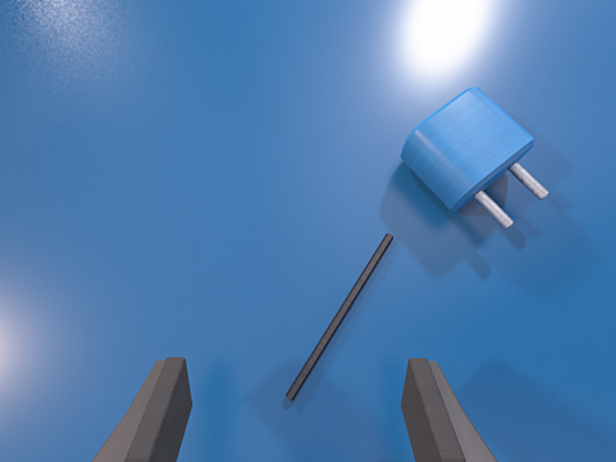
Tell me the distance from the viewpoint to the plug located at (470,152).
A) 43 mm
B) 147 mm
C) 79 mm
B
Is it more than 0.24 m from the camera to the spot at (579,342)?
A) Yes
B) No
B
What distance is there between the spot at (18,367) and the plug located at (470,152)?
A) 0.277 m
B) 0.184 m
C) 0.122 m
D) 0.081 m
B
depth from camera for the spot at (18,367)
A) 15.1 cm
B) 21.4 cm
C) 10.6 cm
A
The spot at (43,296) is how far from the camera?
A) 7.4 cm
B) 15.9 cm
B
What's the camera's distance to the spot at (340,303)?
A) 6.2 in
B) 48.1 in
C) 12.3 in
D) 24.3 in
A
